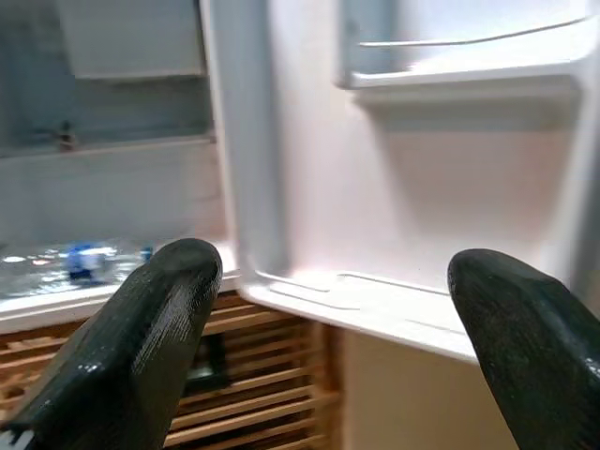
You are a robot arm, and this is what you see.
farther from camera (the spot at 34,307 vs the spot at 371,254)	spot at 34,307
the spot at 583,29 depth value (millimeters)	239
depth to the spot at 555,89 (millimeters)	258
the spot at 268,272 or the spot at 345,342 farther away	spot at 345,342
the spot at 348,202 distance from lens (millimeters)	395
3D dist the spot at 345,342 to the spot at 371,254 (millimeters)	233
